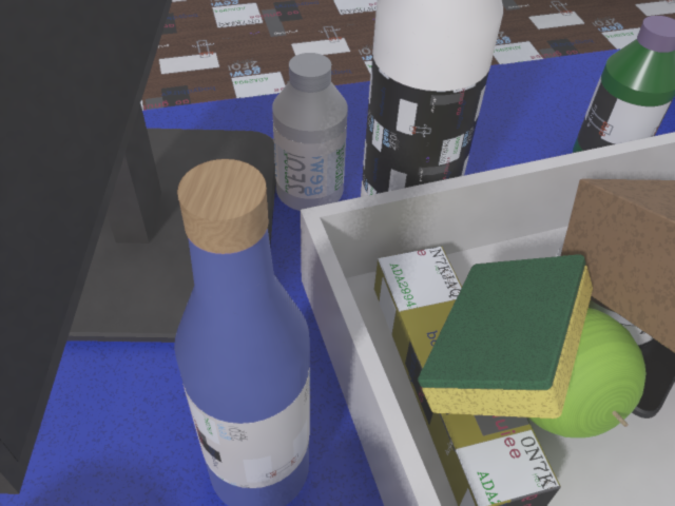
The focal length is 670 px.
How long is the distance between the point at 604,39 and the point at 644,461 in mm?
1976

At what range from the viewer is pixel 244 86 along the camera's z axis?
1.871 m

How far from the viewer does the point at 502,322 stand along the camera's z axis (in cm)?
35.8

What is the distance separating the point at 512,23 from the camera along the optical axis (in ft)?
7.015

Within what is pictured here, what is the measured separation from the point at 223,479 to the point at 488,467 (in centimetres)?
14.5

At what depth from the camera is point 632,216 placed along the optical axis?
1.196 feet

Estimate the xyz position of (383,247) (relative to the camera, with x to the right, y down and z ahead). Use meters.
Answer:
(0.033, -0.004, 0.482)

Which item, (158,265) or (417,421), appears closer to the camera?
(417,421)

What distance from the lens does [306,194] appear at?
528mm

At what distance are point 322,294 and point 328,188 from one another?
0.125 m

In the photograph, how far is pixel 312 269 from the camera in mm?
445

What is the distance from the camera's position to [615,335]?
36.9cm

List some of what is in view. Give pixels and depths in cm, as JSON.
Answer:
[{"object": "bottle", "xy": [633, 89], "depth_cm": 51.6}, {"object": "monitor", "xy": [66, 193], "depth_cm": 31.1}, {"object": "sponge", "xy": [510, 339], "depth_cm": 34.2}]

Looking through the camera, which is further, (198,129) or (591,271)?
(198,129)

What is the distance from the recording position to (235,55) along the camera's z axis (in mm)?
1971

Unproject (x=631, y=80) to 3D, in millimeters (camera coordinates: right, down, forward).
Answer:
(227, -133, 516)

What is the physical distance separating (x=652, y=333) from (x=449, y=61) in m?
0.188
